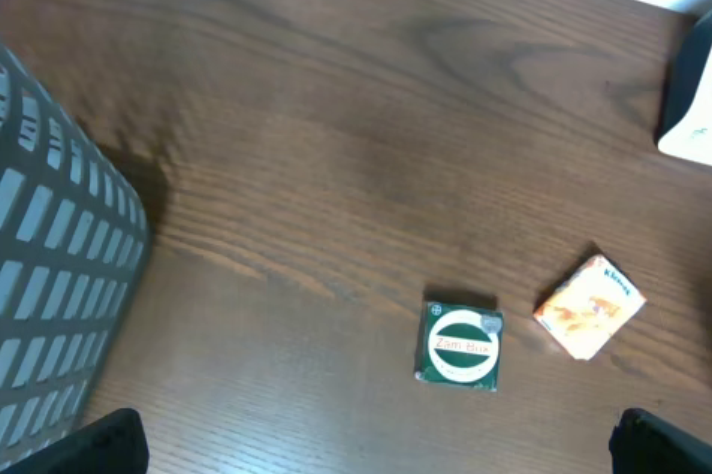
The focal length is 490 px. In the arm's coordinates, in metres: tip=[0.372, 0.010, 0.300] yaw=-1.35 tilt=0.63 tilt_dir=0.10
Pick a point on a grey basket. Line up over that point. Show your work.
Grey basket: at (20, 229)
Going straight down, the gripper lands at: (339, 369)
Error right in the image: about -0.142 m
Error up in the image: about 0.067 m
Image right, in the arm's axes = (cos(yaw), sin(yaw)) = (cos(-1.35), sin(-1.35)) = (0.219, -0.976)
Image up, in the arm's axes = (-sin(yaw), cos(yaw)) = (0.976, 0.219)
Move = error right * image right + error up * image up = -0.142 * (0.219, -0.976) + 0.067 * (0.976, 0.219) = (0.034, 0.153) m
Goal = tip + move = (0.372, 0.010) + (0.034, 0.153) = (0.406, 0.163) m
Distance to move = sqrt(0.034^2 + 0.153^2) = 0.157 m
Lined up before moving (within 0.02 m)? 0.157 >= 0.02, so no
